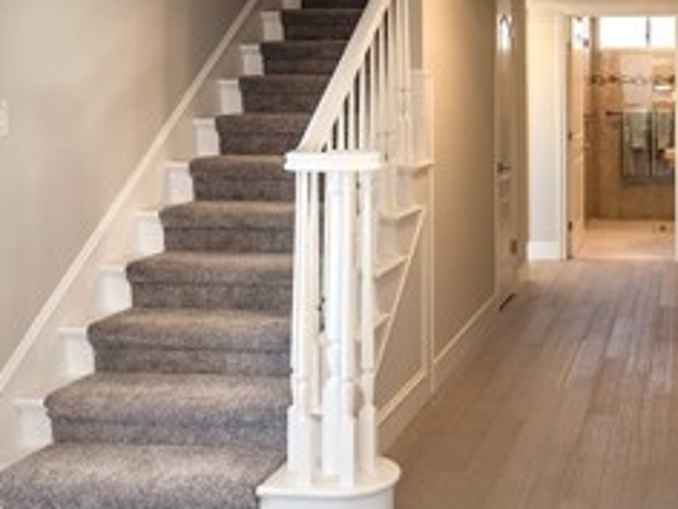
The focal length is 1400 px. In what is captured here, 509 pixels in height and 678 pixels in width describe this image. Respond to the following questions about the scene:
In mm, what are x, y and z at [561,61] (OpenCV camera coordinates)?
(2093, -1796, 13218)

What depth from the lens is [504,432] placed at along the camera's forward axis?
6068 millimetres

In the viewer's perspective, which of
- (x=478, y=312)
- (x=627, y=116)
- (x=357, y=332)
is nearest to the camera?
(x=357, y=332)

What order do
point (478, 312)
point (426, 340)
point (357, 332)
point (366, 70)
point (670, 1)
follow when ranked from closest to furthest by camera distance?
point (357, 332) → point (366, 70) → point (426, 340) → point (478, 312) → point (670, 1)

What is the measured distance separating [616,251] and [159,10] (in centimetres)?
851

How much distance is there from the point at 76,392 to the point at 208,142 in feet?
6.27

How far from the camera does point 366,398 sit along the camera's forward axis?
4624 mm

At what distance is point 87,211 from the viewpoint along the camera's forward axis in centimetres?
563

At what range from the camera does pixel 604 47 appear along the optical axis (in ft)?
56.3

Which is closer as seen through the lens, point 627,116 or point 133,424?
point 133,424

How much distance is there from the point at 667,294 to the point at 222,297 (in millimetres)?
5838

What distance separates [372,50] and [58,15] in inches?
50.1

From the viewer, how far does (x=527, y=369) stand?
7562 millimetres

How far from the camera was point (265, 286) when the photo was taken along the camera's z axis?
18.4 ft

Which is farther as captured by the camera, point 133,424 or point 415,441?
point 415,441

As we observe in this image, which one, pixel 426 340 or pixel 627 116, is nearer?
pixel 426 340

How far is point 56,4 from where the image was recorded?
525 cm

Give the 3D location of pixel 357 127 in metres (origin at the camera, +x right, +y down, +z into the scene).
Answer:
(0.08, -0.49, 5.55)

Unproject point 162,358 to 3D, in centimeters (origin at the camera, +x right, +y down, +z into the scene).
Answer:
(-66, 39, 535)

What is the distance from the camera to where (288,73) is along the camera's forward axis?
24.0 ft

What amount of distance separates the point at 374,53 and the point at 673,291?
5.63 m

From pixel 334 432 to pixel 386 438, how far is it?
1441mm

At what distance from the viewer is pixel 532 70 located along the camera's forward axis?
43.9 ft
